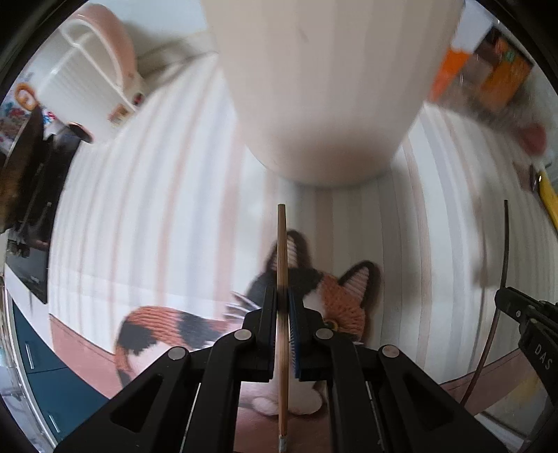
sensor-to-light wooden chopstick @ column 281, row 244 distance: 5.2 inches
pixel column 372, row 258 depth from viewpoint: 6.4 inches
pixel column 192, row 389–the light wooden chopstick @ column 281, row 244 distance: 3.8 inches
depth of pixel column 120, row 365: 6.1 inches
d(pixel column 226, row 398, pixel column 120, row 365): 8.8 inches
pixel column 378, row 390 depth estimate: 2.0 inches
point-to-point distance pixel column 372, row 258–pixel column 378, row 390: 4.9 inches
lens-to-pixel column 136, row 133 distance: 9.0 inches
